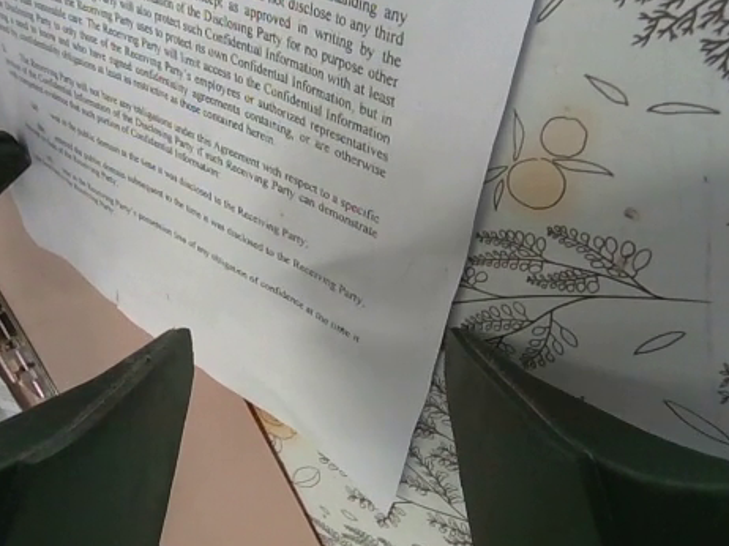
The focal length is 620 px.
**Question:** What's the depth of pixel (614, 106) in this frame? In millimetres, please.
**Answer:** ~106 mm

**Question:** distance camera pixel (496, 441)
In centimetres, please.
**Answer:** ~10.8 cm

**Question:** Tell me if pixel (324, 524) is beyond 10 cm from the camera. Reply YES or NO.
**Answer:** YES

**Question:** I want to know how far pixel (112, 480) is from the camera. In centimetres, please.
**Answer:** ~9.2 cm

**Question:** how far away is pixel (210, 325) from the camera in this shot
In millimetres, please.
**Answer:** ~218 mm

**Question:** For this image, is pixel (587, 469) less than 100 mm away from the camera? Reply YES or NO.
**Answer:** YES

